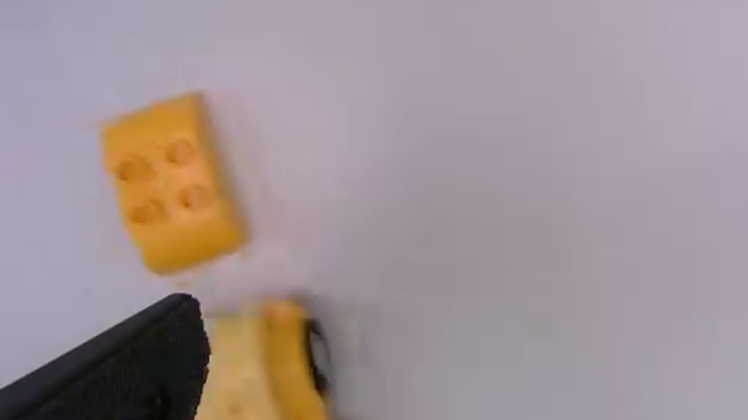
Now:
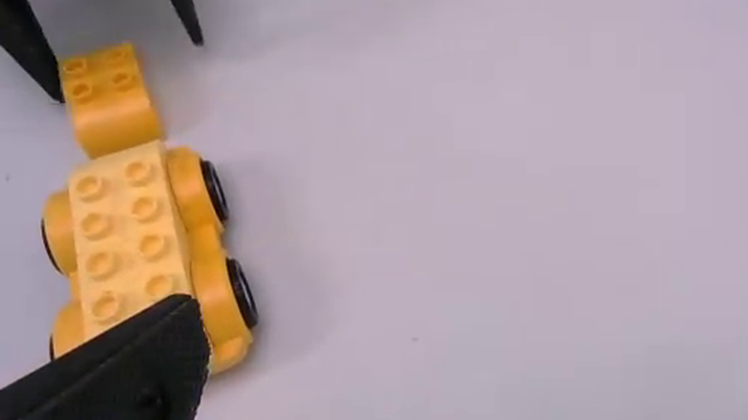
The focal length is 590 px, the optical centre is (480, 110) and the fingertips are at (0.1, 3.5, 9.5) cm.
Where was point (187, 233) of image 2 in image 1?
out of view
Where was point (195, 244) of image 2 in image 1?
out of view
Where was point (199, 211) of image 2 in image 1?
[303, 399]
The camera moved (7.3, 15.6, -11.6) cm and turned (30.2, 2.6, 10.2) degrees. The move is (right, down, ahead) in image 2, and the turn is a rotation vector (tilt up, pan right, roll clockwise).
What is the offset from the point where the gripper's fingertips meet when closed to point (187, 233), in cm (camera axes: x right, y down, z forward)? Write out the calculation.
Same point in image 1: out of view, so can't triangulate
Depth by eye ≈ 22.3 cm
Right of the camera = (x - centre x) × depth / focal length = (187 - 480) × 22.3 / 590 = -11.1 cm
Down from the camera = (y - centre y) × depth / focal length = (233 - 110) × 22.3 / 590 = 4.6 cm
From the fingertips = (right, down, depth) - fingertips = (-11.1, 4.6, 22.3) - (0.1, 3.5, 9.5) = (-11.2, 1.1, 12.8) cm
Is that point where the fingertips would close? no
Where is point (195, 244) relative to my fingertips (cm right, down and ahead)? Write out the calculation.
Same point in image 1: out of view, so can't triangulate
Depth by eye ≈ 22.0 cm
Right of the camera ≈ -10.8 cm
Down from the camera ≈ 5.1 cm
From the fingertips = (right, down, depth) - fingertips = (-10.8, 5.1, 22.0) - (0.1, 3.5, 9.5) = (-10.9, 1.6, 12.5) cm
Is that point where the fingertips would close? no
